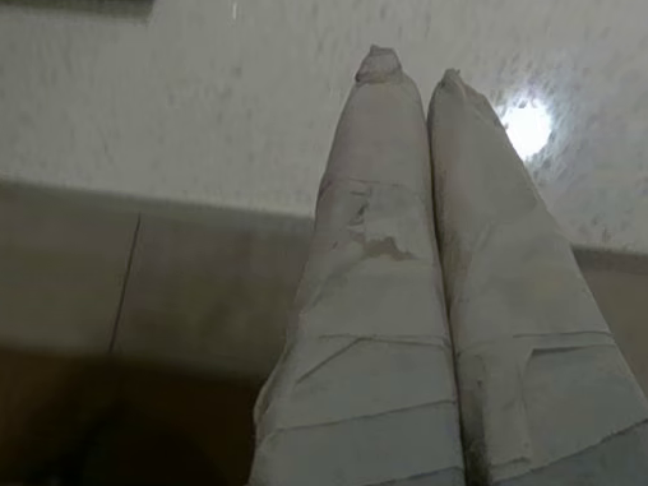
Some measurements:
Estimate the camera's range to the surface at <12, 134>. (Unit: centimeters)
37.3 centimeters
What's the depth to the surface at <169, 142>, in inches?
14.4 inches
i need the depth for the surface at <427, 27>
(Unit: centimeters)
36.9 centimeters
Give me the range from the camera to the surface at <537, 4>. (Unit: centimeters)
36.8 centimeters
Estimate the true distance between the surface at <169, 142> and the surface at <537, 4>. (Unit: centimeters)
18.1 centimeters
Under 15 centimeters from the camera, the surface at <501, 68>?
no
